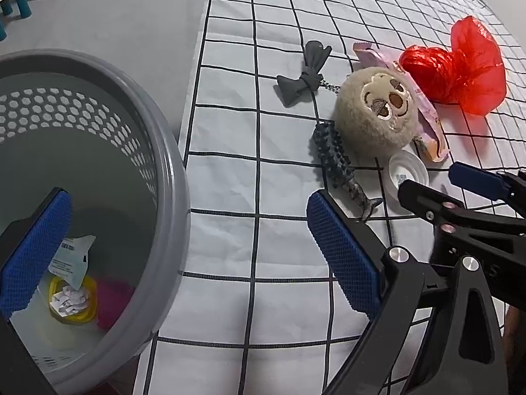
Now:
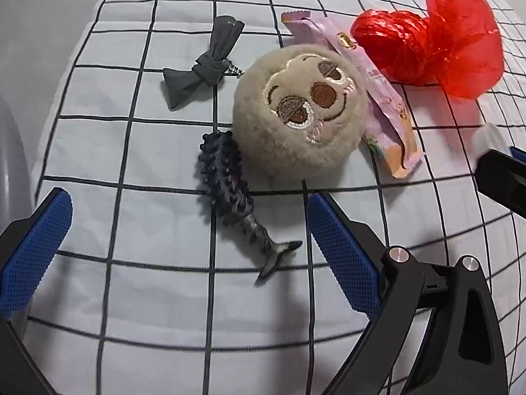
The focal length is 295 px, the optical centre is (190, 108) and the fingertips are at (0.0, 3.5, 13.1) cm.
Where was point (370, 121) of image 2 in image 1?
[417, 123]
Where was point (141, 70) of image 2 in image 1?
[257, 75]
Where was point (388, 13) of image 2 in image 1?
[426, 49]
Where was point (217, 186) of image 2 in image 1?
[332, 158]
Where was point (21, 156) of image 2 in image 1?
[172, 134]
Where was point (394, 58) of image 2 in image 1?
[430, 82]
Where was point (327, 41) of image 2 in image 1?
[387, 66]
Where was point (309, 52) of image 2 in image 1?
[382, 72]
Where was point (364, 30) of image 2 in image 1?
[411, 60]
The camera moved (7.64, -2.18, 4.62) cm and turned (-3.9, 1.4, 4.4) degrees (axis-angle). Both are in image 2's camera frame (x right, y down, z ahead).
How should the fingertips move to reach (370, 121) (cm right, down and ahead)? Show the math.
Same point in image 1: (417, 123)
Lens distortion: too large to triangulate
Depth by eye ≈ 14.8 cm
Right of the camera ≈ 10.4 cm
Down from the camera ≈ 0.8 cm
Offset = (right, down, depth) − fingertips = (10.4, 0.8, 14.8) − (0.0, 3.5, 13.1) = (10.4, -2.7, 1.7) cm
Between the fingers? no
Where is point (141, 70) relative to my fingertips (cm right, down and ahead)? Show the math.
Same point in image 1: (257, 75)
Lens distortion: small
With the camera's turn undone = (257, 75) rotated by (3.9, -1.4, -4.4) degrees = (247, 50)
Shift in x = 247 − 141 = 106 px
Pixels from centre = 247 − 190 = 57 px
Depth = (focal length × move right − pixels from centre × move ahead) / shift = (295 × 7.64 − 57 × 4.62) / 106 = (2253.8 − 263.34) / 106 = 1990.46 / 106 = 18.8 cm
Right of the camera = (x − centre x) × depth / focal length = (141 − 190) × 18.8 / 295 = -3.1 cm
Down from the camera = (y − centre y) × depth / focal length = (70 − 108) × 18.8 / 295 = -2.4 cm
Offset = (right, down, depth) − fingertips = (-3.1, -2.4, 18.8) − (0.0, 3.5, 13.1) = (-3.1, -5.9, 5.7) cm
Between the fingers? no
